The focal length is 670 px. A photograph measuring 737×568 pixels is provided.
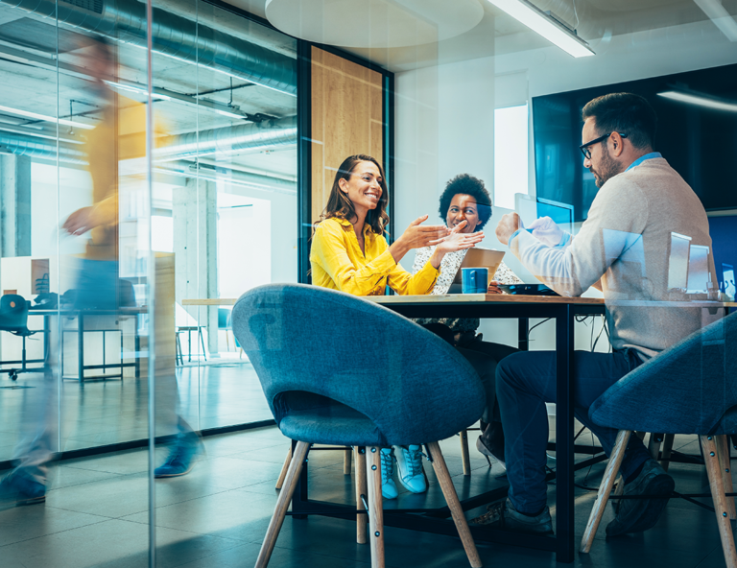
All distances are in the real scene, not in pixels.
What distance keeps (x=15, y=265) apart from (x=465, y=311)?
57.9 inches

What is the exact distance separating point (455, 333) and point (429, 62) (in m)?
0.87

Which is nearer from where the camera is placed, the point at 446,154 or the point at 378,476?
the point at 378,476

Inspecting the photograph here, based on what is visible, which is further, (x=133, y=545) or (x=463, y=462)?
(x=463, y=462)

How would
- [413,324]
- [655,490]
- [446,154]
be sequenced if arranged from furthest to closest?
[446,154] → [655,490] → [413,324]

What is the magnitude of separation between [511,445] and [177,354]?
0.95 m

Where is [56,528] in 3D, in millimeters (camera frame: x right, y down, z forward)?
(-899, 703, 1938)

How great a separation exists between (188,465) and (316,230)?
2.39ft

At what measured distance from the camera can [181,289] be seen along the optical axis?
175 centimetres

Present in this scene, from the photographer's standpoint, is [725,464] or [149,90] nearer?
[725,464]

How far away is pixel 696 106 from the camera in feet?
5.16

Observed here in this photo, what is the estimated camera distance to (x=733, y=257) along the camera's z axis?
59.1 inches

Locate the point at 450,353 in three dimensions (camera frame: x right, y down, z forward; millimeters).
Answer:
(180, 153, 1479)

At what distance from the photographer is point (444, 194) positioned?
2098mm

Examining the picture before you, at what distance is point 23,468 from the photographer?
2.15 meters

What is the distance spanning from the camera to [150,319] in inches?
71.5

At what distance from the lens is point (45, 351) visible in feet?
7.04

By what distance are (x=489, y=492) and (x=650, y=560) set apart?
567 millimetres

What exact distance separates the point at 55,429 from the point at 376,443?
1.23 meters

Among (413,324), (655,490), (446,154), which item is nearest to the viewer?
(413,324)

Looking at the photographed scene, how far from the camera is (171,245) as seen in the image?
5.82 ft

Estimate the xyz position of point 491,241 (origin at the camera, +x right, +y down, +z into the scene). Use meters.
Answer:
(0.36, -0.13, 1.98)

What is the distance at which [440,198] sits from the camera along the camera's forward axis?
6.88ft
